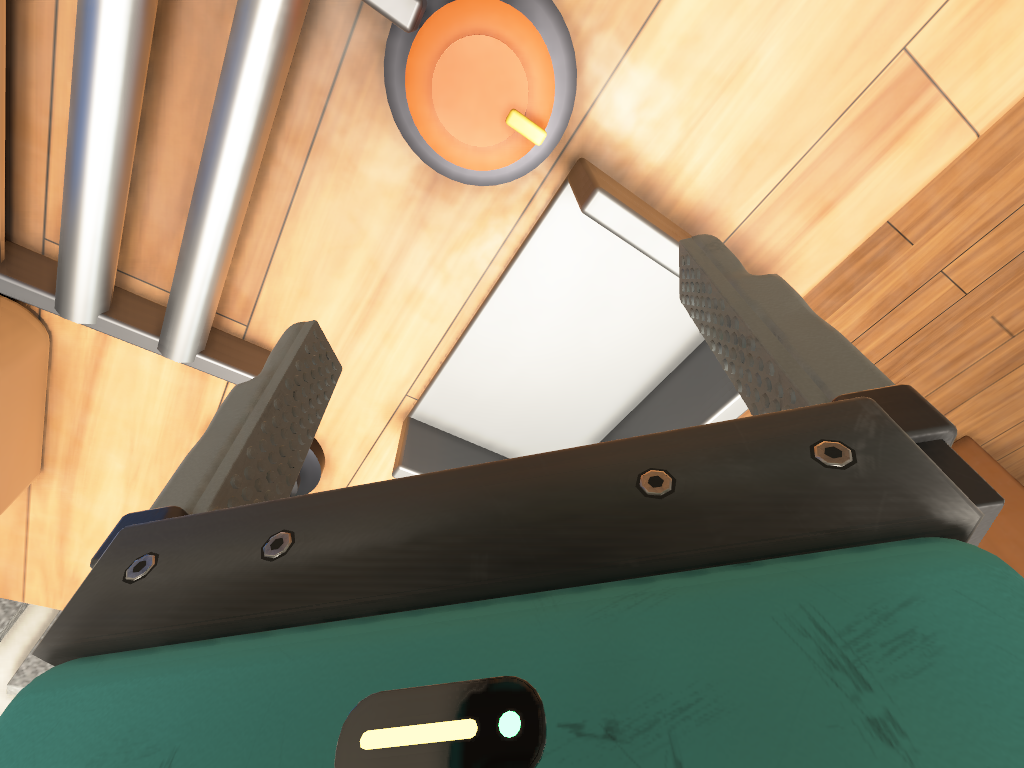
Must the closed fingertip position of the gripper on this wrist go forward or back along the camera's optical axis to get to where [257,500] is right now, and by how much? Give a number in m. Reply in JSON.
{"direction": "back", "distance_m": 0.043}

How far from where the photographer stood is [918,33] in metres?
0.265

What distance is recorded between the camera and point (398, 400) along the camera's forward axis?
0.415 meters

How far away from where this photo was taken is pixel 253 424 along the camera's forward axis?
0.370 ft

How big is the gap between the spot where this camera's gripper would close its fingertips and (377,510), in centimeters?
9.5

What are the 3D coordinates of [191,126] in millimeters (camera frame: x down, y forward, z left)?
(-150, 282, 187)

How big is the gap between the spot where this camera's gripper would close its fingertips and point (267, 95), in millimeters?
192

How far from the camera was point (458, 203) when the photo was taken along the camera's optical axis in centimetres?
31.4

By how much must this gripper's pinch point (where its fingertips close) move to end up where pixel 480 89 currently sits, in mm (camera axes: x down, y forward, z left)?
(-122, 89, 11)

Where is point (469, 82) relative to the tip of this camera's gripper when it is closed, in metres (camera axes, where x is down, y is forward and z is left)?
(-0.125, 0.087, 0.016)

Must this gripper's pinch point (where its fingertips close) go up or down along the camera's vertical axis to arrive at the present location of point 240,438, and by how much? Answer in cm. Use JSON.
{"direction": "down", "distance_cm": 3.6}

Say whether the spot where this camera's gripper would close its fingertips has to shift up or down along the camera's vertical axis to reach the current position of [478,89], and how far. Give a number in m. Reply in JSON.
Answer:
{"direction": "up", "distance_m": 0.122}

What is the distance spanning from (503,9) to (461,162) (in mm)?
71

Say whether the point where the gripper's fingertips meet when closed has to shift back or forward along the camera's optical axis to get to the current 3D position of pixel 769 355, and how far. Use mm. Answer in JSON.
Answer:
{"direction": "back", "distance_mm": 58}

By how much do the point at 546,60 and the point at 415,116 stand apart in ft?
0.234

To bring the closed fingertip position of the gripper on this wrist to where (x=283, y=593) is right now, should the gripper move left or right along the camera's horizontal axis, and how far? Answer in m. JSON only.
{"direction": "left", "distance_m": 0.023}

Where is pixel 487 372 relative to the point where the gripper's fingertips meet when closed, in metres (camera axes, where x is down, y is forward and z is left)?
(0.014, 0.239, 0.015)

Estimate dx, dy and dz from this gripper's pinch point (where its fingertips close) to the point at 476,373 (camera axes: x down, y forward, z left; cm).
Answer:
(1.5, 23.9, 2.4)

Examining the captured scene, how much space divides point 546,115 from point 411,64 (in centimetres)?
7.1

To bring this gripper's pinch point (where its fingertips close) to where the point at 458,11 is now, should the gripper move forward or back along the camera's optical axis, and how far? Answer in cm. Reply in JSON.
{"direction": "forward", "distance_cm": 7.3}
